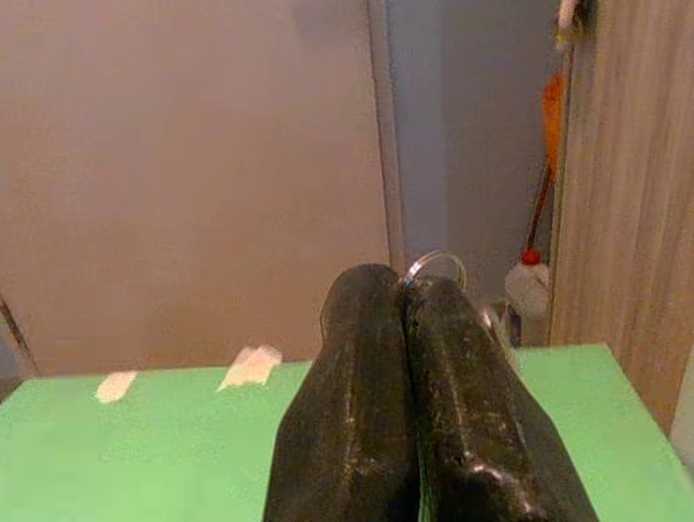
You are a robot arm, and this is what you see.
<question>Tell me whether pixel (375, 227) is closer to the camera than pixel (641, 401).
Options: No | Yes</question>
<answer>No</answer>
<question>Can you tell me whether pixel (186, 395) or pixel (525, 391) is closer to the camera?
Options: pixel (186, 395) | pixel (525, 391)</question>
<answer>pixel (525, 391)</answer>
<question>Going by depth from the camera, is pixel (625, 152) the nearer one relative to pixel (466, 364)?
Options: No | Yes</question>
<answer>No</answer>
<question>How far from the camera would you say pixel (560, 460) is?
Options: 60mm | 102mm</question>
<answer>60mm</answer>
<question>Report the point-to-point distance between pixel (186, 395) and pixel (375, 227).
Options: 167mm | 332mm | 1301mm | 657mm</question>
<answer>657mm</answer>
